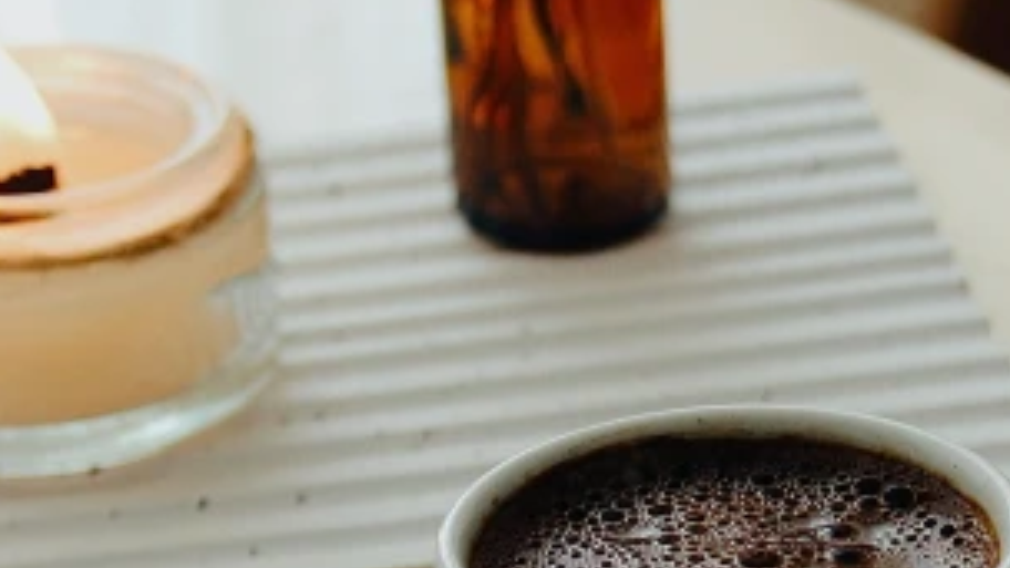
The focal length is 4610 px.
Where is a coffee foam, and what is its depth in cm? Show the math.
Pixel: (732, 546)
Edges: (473, 553), (991, 539)
Size in pixels = √((991 - 473)² + (553 - 539)²) = 518 px
True size ≈ 5.9 cm
Depth = focal length · true size / size in pixels = 4610 · 5.9 / 518 = 52.5 cm
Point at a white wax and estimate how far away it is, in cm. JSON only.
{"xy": [34, 257], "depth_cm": 64.6}
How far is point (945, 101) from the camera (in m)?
0.787
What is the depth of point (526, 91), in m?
0.713
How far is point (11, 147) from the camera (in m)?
0.666
